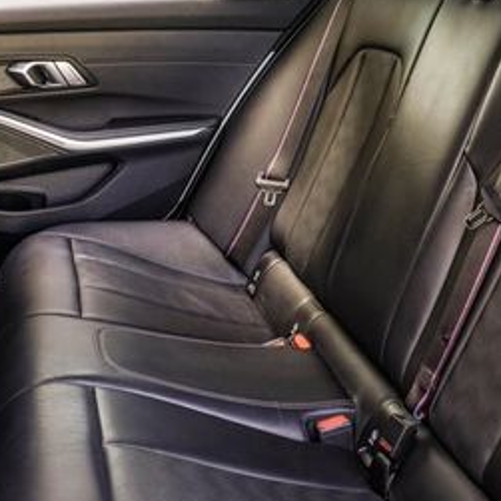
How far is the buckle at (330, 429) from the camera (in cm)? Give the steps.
Endpoints: (307, 427), (354, 427)
Real size ~ 7.2 cm
Size in the image = 354 - 307 = 47 px
Focal length ~ 850 px
Distance from the camera = focal length * real size / size in the image = 850 * 7.2 / 47 = 130.2 cm
